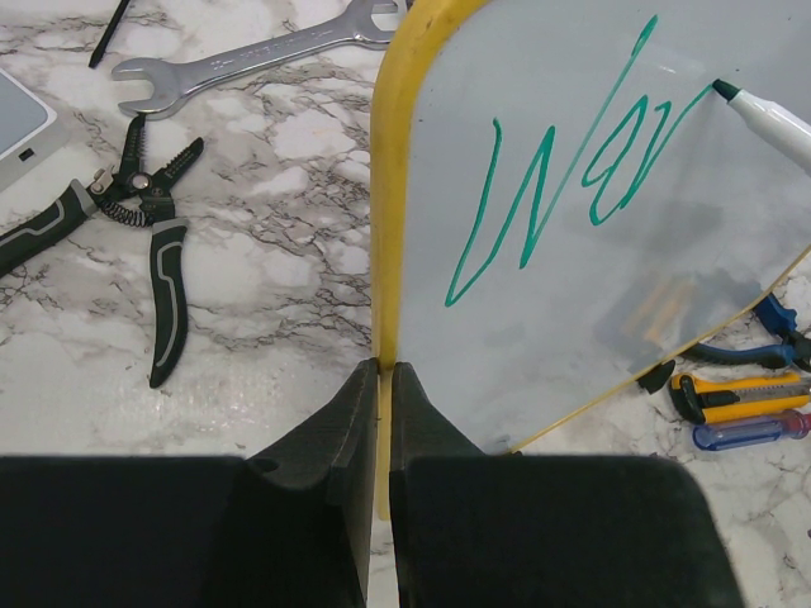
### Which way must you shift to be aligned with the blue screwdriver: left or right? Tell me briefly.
From what I can see, right.

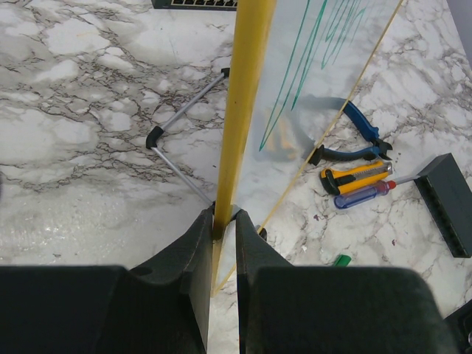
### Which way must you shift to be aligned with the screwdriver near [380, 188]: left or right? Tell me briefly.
From what I can see, right.

